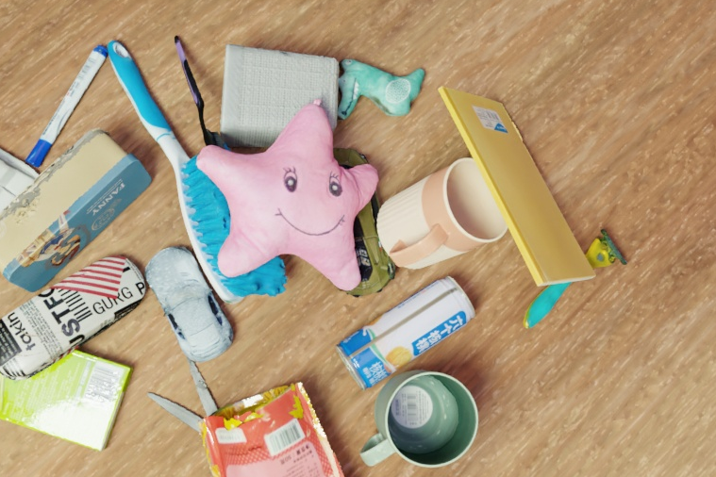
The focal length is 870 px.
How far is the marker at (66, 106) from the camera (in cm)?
91.2
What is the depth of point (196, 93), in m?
0.867
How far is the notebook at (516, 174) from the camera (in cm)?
83.5
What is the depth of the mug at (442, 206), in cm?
82.9
